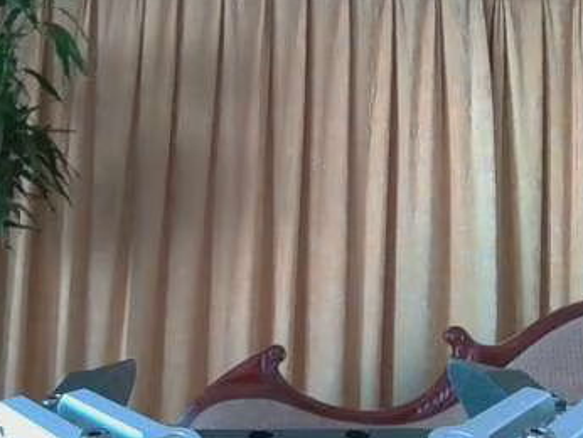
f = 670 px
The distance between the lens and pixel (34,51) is 265 centimeters.
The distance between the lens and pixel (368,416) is 203 centimeters.
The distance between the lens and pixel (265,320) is 259 centimeters.
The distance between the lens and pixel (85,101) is 265 centimeters.
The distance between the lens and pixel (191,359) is 258 centimeters.
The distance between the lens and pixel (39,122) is 258 centimeters.
